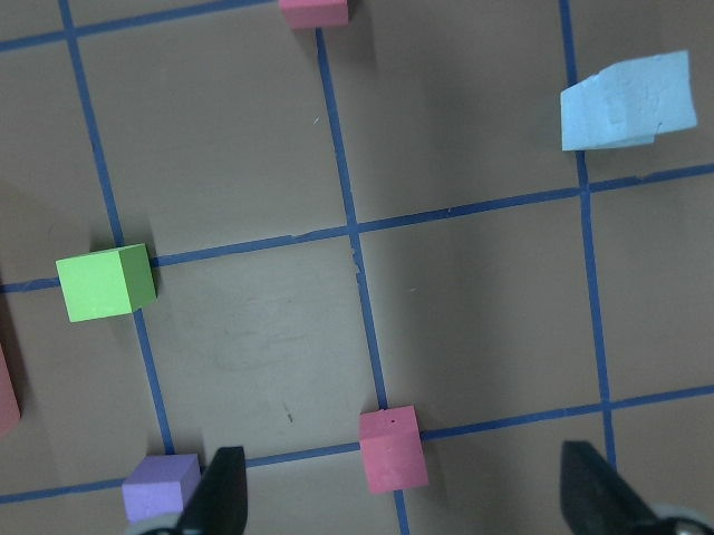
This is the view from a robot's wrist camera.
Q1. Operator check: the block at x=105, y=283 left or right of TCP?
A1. left

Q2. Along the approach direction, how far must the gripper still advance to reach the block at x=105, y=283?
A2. 306 millimetres

